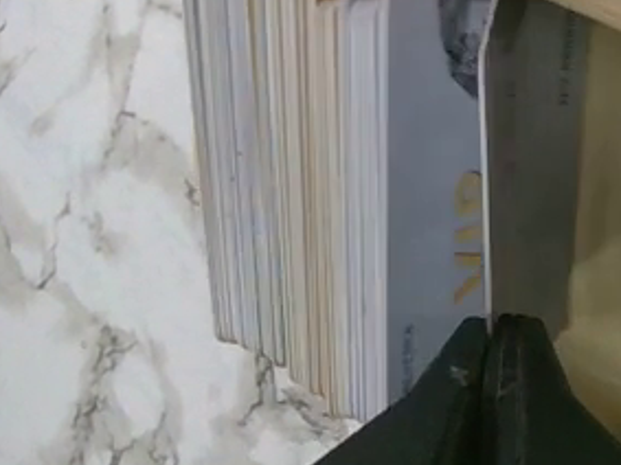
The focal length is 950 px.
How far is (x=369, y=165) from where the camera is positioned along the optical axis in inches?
6.48

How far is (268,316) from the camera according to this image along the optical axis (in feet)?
0.652

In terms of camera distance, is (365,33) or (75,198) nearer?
(365,33)

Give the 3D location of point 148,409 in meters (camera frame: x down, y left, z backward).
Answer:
(0.064, 0.056, -0.369)

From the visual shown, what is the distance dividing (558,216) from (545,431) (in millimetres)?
106

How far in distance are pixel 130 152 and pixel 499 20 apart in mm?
185

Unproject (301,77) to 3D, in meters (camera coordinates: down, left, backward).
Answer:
(-0.027, 0.001, -0.170)

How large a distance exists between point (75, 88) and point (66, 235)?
6.0cm

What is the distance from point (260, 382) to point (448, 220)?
0.158m

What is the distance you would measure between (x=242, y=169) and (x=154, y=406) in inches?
7.67

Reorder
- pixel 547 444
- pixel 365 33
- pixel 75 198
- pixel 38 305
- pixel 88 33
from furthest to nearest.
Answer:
pixel 38 305
pixel 75 198
pixel 88 33
pixel 365 33
pixel 547 444

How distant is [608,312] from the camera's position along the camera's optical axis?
0.203 metres

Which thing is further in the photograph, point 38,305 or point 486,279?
point 38,305

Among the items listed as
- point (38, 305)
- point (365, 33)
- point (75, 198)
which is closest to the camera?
point (365, 33)

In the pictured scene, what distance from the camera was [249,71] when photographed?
18.0 centimetres

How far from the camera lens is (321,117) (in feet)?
0.556

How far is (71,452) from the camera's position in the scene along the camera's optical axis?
16.68 inches

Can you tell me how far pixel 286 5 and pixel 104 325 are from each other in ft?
0.739

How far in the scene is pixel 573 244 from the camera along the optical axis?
8.01 inches

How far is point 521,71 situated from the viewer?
0.167 metres

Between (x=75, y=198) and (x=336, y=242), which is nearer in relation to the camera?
(x=336, y=242)

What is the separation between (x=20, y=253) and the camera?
15.50 inches

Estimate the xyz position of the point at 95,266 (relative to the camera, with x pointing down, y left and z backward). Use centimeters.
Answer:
(1.2, 7.2, -36.1)
